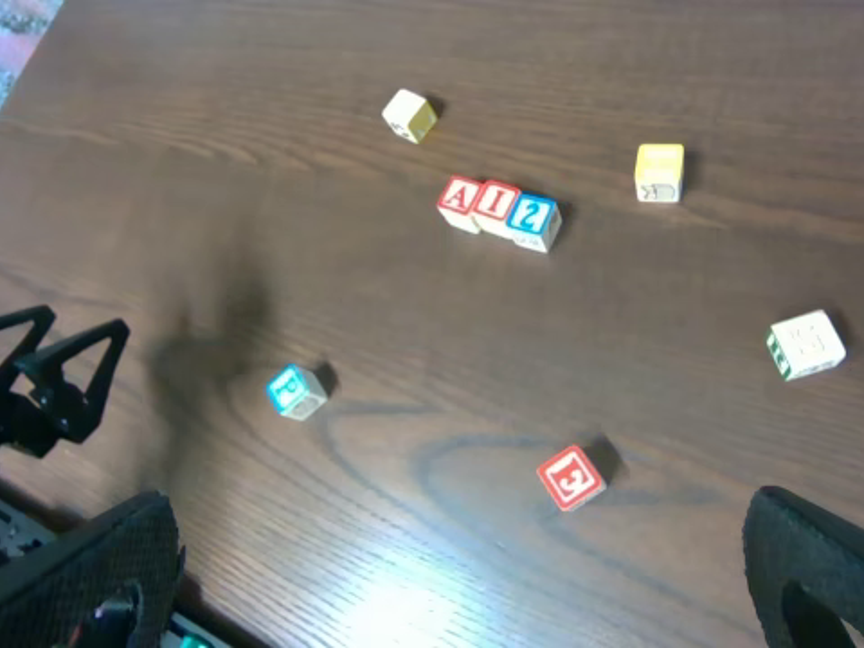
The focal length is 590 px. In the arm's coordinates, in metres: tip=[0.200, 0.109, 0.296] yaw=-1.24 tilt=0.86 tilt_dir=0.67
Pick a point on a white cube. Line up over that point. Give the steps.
White cube: pixel (807, 350)
Where the gripper would land: (628, 544)
Error right in the image ~ 0.115 m
Error up in the image ~ 0.106 m
Image right, in the arm's axes = (cos(yaw), sin(yaw)) = (cos(-1.24), sin(-1.24)) = (0.325, -0.946)
Image up, in the arm's axes = (-sin(yaw), cos(yaw)) = (0.946, 0.325)
Move = error right * image right + error up * image up = 0.115 * (0.325, -0.946) + 0.106 * (0.946, 0.325) = (0.138, -0.074) m
Target = tip + move = (0.200, 0.109) + (0.138, -0.074) = (0.338, 0.035) m
Distance to move = sqrt(0.138**2 + (-0.074)**2) = 0.157 m
Lined up to begin with (within 0.02 m)? 0.157 >= 0.02, so no
